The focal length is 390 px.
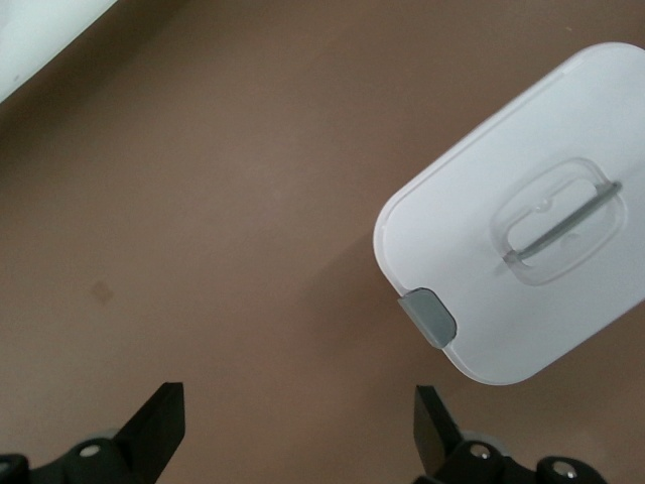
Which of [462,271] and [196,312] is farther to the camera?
[196,312]

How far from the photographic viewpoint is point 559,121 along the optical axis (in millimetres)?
365

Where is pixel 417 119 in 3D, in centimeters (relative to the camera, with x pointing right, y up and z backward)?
(12.1, 16.6, -51.1)

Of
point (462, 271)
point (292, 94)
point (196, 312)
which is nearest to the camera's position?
point (462, 271)

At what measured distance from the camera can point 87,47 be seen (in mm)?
512

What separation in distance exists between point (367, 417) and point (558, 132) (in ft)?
1.43

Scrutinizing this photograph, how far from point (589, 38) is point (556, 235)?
0.983 feet

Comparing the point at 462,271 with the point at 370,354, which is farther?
the point at 370,354

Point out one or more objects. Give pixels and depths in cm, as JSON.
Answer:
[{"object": "clip", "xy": [430, 317], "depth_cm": 39.1}, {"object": "handle", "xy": [566, 224], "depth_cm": 37.8}, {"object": "lid", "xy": [564, 313], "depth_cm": 39.0}]

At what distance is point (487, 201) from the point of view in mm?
377

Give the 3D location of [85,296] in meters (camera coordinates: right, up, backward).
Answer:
(-0.342, -0.072, -0.551)

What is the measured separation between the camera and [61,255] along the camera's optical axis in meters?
0.55

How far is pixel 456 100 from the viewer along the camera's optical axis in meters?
0.51

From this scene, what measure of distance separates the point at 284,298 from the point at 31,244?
14.34 inches

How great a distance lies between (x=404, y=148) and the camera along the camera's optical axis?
0.52 meters

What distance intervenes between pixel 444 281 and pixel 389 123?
0.771 feet

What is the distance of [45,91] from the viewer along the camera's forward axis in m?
0.52

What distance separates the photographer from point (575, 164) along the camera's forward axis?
14.58 inches
